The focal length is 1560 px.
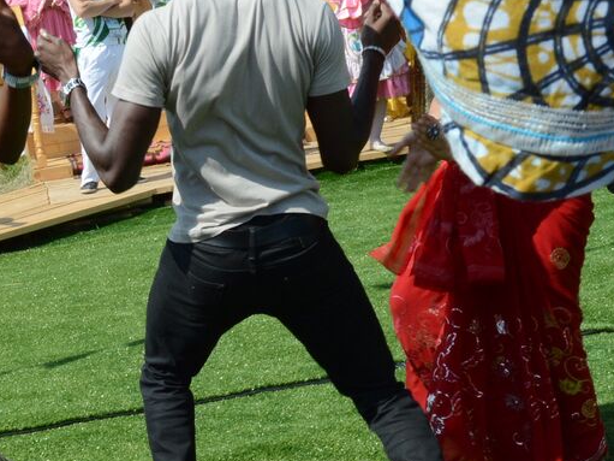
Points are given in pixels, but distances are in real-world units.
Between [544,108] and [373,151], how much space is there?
37.0ft

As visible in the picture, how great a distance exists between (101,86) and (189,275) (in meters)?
8.36

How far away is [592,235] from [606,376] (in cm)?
257

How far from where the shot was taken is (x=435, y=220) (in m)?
4.78

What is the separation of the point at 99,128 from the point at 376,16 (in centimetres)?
82

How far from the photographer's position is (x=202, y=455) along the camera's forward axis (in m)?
5.68

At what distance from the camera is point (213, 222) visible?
4.05 meters

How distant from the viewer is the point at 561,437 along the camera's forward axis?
4.79 metres

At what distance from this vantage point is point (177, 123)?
4100 millimetres

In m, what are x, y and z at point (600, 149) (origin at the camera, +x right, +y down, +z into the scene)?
(0.21, -0.06, 1.12)

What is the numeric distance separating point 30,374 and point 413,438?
363 centimetres

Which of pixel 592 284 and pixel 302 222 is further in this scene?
pixel 592 284

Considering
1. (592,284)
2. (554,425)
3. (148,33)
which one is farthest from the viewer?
(592,284)

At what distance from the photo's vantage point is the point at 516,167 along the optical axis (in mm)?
1131

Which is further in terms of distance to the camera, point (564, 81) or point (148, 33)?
point (148, 33)

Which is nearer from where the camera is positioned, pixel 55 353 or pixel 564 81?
pixel 564 81

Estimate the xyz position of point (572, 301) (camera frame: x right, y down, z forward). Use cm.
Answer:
(84, 22, 493)

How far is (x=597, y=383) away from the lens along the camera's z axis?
234 inches

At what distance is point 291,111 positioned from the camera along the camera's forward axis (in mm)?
4102

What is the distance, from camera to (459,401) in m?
4.86

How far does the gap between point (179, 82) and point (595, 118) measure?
9.81 feet

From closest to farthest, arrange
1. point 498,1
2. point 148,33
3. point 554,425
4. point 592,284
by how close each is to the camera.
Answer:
point 498,1 < point 148,33 < point 554,425 < point 592,284

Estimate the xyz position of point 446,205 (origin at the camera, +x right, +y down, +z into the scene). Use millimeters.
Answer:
(424, -76, 4768)
